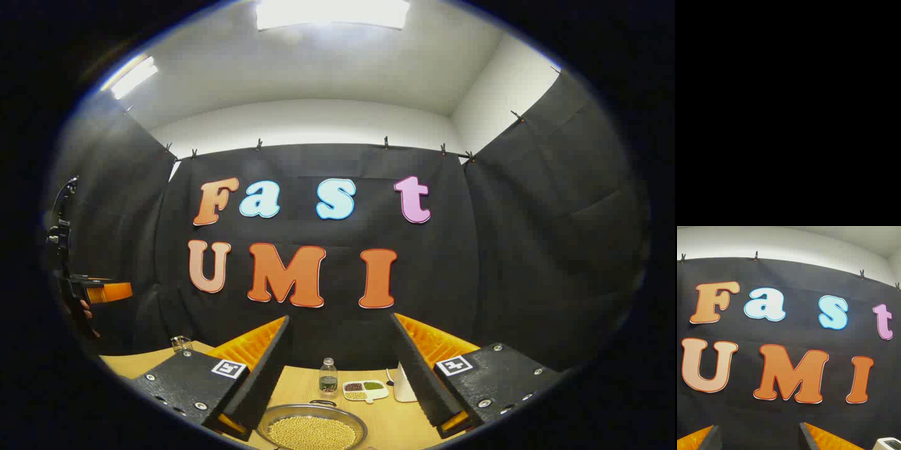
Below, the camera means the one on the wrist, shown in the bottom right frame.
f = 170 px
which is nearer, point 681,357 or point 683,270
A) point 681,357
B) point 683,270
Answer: A) point 681,357
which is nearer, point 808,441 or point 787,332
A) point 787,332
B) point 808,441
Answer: B) point 808,441
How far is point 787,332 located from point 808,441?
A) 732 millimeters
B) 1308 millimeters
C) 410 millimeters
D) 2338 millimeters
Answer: A) 732 millimeters
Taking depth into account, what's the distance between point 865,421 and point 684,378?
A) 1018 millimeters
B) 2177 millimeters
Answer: A) 1018 millimeters
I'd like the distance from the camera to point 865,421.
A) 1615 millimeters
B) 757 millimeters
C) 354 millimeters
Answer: B) 757 millimeters
